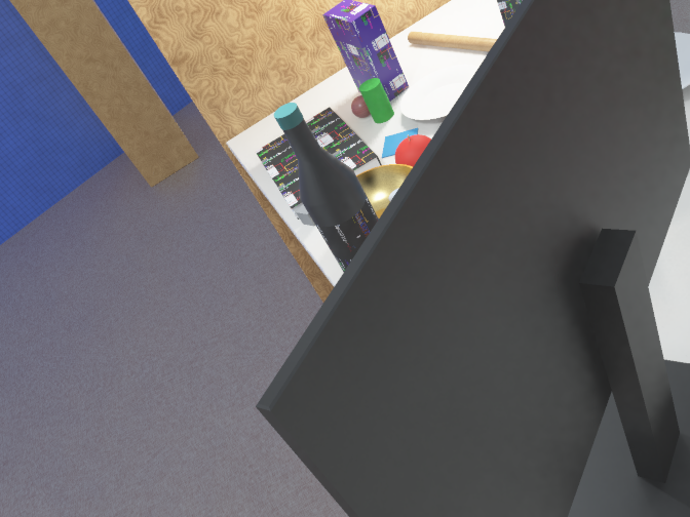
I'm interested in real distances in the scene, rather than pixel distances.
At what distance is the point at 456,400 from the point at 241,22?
4.028 feet

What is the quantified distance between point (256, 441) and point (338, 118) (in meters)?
0.90

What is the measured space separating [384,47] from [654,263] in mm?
810

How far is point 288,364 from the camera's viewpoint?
28.1 centimetres

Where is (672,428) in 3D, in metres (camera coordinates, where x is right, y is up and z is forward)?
(0.299, -0.156, 0.652)

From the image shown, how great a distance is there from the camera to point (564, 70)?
45.5 cm

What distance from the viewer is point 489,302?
1.314 feet

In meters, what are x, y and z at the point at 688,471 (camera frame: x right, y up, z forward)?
(0.313, -0.194, 0.649)

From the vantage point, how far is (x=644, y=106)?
591mm

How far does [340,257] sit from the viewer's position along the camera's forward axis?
3.113 feet

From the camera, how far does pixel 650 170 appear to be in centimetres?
62.1

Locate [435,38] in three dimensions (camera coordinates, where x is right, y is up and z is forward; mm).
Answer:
(182, 440, 1444)

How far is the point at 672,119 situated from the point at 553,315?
29.8cm

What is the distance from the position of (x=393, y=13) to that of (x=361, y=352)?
1.38 m

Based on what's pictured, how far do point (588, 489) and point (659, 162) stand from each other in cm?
31.2

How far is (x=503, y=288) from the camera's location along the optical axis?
1.356 feet

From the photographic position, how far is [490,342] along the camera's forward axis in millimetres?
406

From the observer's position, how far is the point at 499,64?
38.6 cm
